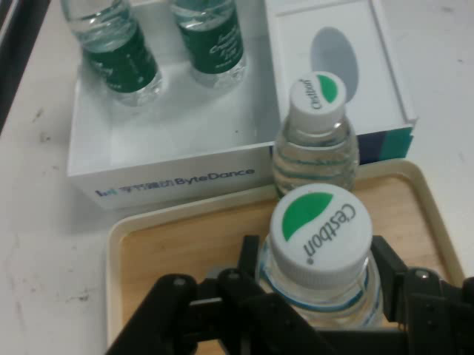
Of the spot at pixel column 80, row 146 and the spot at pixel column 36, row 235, the spot at pixel column 36, row 235 is lower.
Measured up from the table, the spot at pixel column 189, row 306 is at 0.273 meters.
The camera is 0.399 meters above the table.
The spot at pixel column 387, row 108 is 0.072 meters above the table.
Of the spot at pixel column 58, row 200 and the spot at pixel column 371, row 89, the spot at pixel column 58, row 200 is lower.
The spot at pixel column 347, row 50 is 0.074 meters above the table.
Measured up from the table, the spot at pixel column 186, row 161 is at 0.071 meters.
